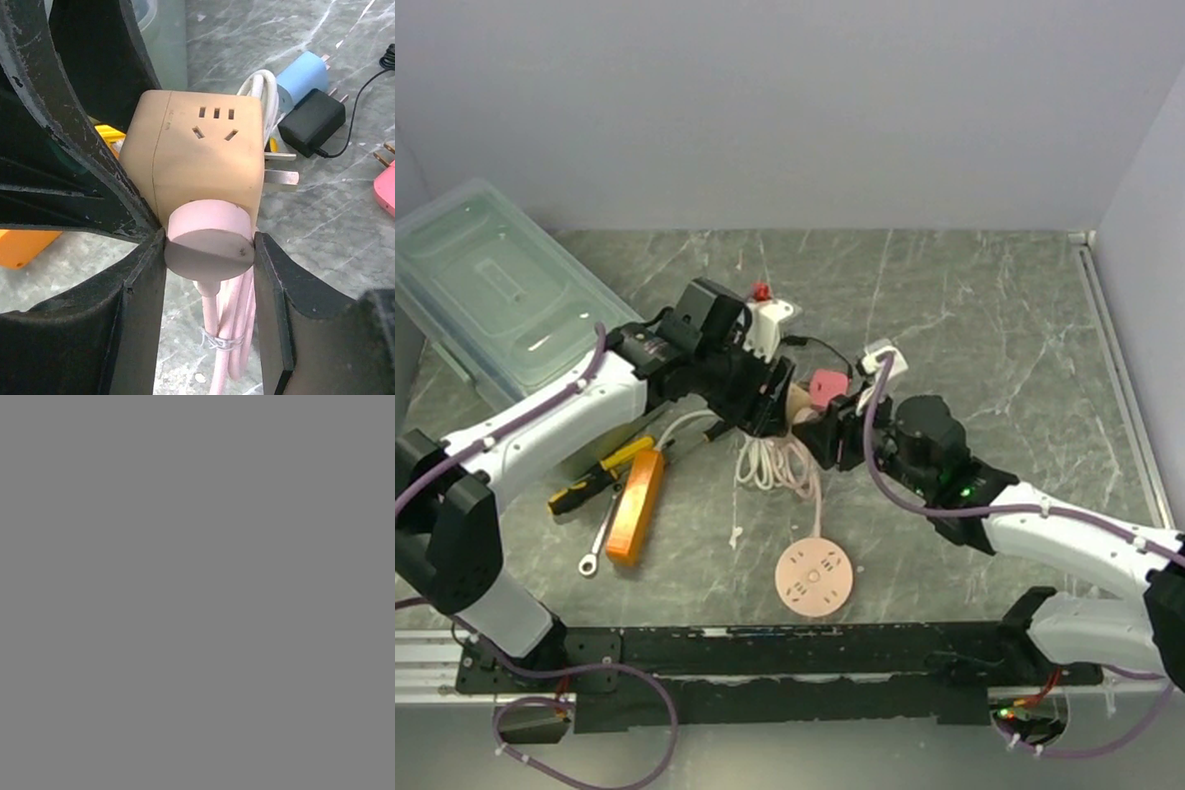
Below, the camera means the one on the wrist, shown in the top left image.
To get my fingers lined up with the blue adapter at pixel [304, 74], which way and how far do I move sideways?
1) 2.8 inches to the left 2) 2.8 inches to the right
2)
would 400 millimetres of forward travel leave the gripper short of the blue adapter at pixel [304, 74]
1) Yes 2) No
2)
